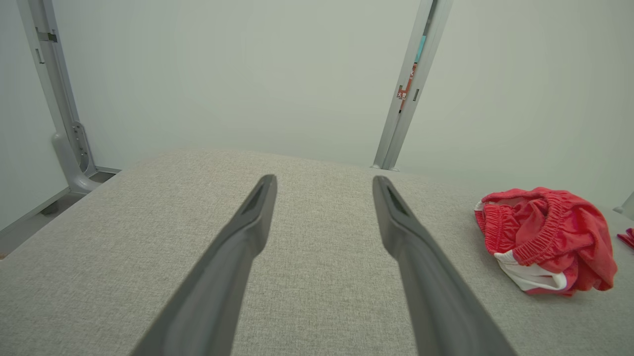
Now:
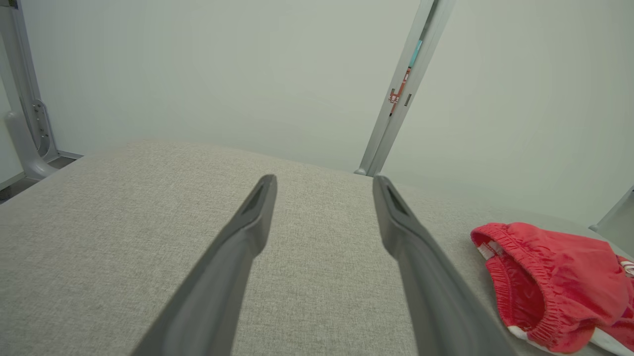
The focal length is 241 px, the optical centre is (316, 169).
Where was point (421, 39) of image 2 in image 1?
[424, 35]
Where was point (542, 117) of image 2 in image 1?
[553, 100]
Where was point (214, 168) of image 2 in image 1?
[243, 168]
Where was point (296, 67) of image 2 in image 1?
[307, 73]
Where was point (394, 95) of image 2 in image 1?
[402, 91]
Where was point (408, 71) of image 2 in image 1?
[414, 67]
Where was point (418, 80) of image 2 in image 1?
[424, 75]
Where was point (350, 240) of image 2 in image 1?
[367, 221]
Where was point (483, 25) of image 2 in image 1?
[484, 16]
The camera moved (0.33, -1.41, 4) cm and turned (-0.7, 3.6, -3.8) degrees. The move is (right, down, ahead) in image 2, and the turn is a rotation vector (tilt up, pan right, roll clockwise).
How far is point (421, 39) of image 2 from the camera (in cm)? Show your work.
In image 1: (424, 35)
Lens distortion: small
Without the rotation = (424, 35) rotated by (0.7, -3.6, 3.8) degrees = (415, 42)
Disparity in x = 415 - 421 = -6 px, too small to triangulate
Depth by eye ≈ 61.5 cm
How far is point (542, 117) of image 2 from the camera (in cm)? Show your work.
In image 1: (553, 100)
Lens distortion: too large to triangulate
Depth by eye ≈ 70.3 cm
